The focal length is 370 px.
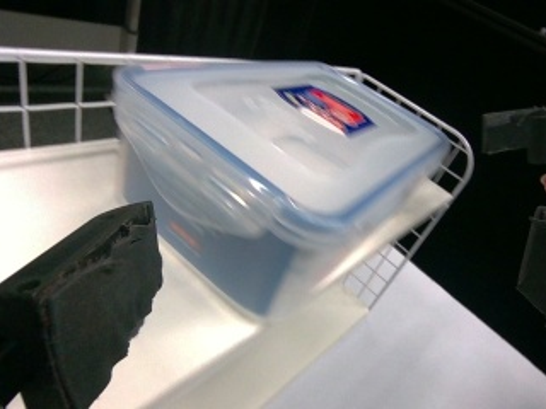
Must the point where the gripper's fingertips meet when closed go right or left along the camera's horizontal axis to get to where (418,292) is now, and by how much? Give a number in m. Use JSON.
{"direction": "right", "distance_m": 0.197}

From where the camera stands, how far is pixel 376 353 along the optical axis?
422 millimetres

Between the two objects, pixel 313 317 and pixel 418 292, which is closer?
pixel 313 317

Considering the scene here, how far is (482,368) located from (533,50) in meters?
0.830

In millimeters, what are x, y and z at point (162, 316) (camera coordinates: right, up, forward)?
(-46, -48, 162)

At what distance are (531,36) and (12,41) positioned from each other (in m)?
1.727

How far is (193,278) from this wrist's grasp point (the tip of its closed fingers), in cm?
9.5

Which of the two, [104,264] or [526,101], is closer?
[104,264]

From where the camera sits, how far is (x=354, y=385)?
38.2 centimetres

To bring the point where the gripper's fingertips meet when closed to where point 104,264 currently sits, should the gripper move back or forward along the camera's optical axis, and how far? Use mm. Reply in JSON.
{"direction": "back", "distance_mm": 42}

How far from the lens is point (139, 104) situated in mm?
169

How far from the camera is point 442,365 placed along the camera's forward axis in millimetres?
437

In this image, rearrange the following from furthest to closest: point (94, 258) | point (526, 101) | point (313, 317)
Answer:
point (526, 101) > point (313, 317) > point (94, 258)

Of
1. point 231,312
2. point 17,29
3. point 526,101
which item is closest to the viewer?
point 231,312

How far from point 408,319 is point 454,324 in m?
0.078

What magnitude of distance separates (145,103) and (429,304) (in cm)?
48.8

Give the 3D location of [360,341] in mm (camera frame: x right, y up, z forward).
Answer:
(105, -163, 430)

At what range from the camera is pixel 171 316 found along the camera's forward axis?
0.537 feet

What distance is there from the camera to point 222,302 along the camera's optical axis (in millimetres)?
177

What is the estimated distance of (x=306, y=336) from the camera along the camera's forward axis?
1.297 ft

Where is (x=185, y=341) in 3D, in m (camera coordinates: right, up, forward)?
(-0.036, -0.057, 0.157)

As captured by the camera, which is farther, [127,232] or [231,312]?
[231,312]

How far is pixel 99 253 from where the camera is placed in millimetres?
71

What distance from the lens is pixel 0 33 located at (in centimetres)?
142.4

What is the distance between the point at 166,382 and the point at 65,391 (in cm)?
9.0

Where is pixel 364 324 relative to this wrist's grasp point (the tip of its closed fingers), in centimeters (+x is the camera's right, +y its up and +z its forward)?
(9.4, -14.2, 33.9)

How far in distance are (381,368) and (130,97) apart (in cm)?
38.1
